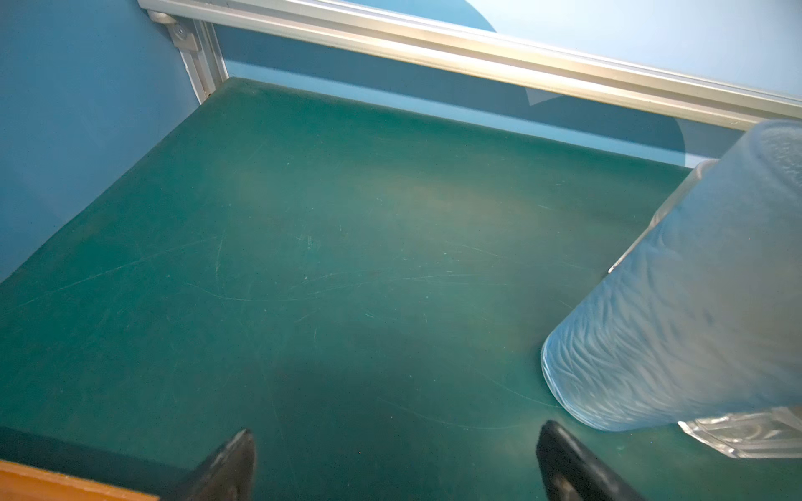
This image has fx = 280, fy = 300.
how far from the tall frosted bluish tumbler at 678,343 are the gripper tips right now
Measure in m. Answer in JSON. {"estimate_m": 0.113}
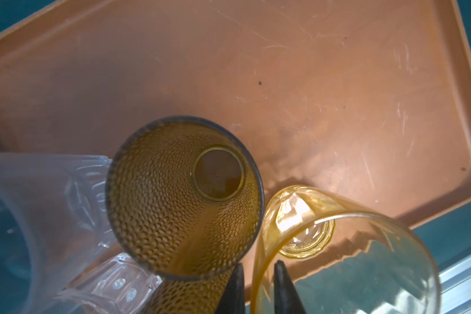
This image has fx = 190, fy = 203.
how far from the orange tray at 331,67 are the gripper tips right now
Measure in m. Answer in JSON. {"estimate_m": 0.152}
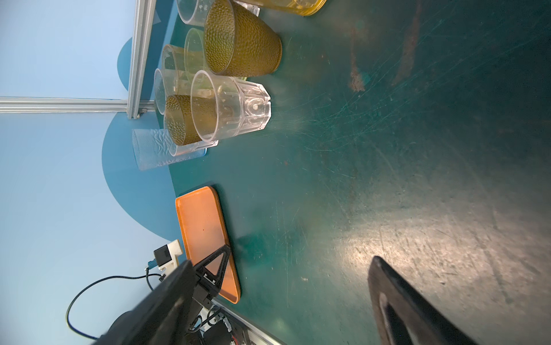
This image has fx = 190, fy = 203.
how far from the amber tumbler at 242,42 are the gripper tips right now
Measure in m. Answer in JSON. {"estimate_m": 0.197}
